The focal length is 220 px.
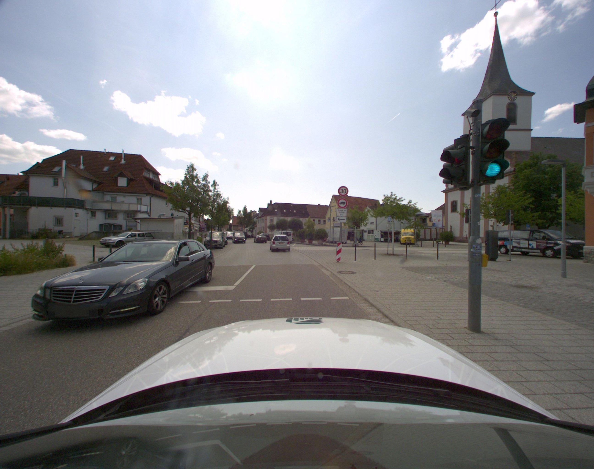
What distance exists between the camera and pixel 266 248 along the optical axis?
2584cm

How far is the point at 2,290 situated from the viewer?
605 centimetres

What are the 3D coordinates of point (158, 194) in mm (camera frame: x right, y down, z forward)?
(-23611, -6368, 36665)

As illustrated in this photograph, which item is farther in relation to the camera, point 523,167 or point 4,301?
point 523,167

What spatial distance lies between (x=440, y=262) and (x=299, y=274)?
8291 millimetres

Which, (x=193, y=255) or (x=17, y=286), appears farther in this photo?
(x=17, y=286)

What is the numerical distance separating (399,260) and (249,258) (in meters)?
9.46

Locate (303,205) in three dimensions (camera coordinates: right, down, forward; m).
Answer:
(0.62, -9.57, 76.78)

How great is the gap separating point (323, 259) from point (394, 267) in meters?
4.81

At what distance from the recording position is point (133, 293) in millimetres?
4152

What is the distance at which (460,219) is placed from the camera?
45971mm

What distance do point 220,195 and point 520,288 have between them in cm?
2233

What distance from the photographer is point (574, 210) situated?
17.9 m

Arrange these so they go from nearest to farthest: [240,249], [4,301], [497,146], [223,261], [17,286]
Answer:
1. [497,146]
2. [4,301]
3. [17,286]
4. [223,261]
5. [240,249]

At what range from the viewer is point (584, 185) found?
11925mm

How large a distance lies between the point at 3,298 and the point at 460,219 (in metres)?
57.2

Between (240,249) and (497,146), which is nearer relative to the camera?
(497,146)

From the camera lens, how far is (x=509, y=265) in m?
10.6

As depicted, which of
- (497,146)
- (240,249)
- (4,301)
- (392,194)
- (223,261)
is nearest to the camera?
(497,146)

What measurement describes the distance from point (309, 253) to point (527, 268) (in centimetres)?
1260

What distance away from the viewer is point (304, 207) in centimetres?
7619

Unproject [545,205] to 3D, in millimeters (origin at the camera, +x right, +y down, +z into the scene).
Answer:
(30262, -3436, 27565)

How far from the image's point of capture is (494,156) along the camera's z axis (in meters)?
3.18
